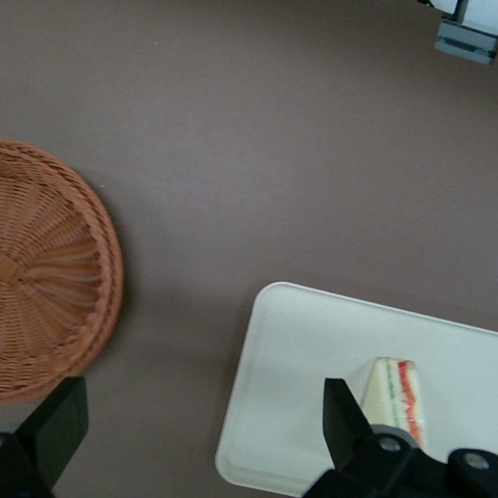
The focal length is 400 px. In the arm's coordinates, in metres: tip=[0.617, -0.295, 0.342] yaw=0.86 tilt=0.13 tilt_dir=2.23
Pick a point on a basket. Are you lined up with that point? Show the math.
Basket: pixel (3, 269)
Spot straight below the gripper: (220, 286)
Offset right in the picture ≈ -0.258 m
Offset up in the picture ≈ 0.026 m
Picture right, in the arm's axes = (cos(yaw), sin(yaw)) = (cos(0.86), sin(0.86)) = (0.652, 0.758)
Picture up, in the arm's axes = (-sin(yaw), cos(yaw)) = (-0.758, 0.652)
Move = offset right · picture right + offset up · picture up = -0.258 · (0.652, 0.758) + 0.026 · (-0.758, 0.652) = (-0.188, -0.179) m
Goal = tip + move = (0.617, -0.295) + (-0.188, -0.179) = (0.429, -0.474) m
Length of the move = √((-0.188)² + (-0.179)²) = 0.260 m
Lined up (within 0.02 m)? 0.260 ≥ 0.02, so no
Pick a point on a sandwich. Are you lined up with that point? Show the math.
Sandwich: pixel (396, 399)
Spot straight below the gripper: (220, 286)
Offset right in the picture ≈ 0.212 m
Offset up in the picture ≈ -0.138 m
Picture right, in the arm's axes = (cos(yaw), sin(yaw)) = (cos(0.86), sin(0.86)) = (0.652, 0.758)
Picture up, in the arm's axes = (-sin(yaw), cos(yaw)) = (-0.758, 0.652)
Move = offset right · picture right + offset up · picture up = 0.212 · (0.652, 0.758) + (-0.138) · (-0.758, 0.652) = (0.243, 0.071) m
Goal = tip + move = (0.617, -0.295) + (0.243, 0.071) = (0.860, -0.224) m
Length of the move = √(0.243² + 0.071²) = 0.253 m
Lined up (within 0.02 m)? 0.253 ≥ 0.02, so no
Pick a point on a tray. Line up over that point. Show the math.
Tray: pixel (309, 364)
Spot straight below the gripper: (220, 286)
Offset right in the picture ≈ 0.111 m
Offset up in the picture ≈ -0.100 m
Picture right, in the arm's axes = (cos(yaw), sin(yaw)) = (cos(0.86), sin(0.86)) = (0.652, 0.758)
Picture up, in the arm's axes = (-sin(yaw), cos(yaw)) = (-0.758, 0.652)
Move = offset right · picture right + offset up · picture up = 0.111 · (0.652, 0.758) + (-0.100) · (-0.758, 0.652) = (0.148, 0.019) m
Goal = tip + move = (0.617, -0.295) + (0.148, 0.019) = (0.765, -0.276) m
Length of the move = √(0.148² + 0.019²) = 0.149 m
Lined up to begin with (within 0.02 m)? 0.149 ≥ 0.02, so no
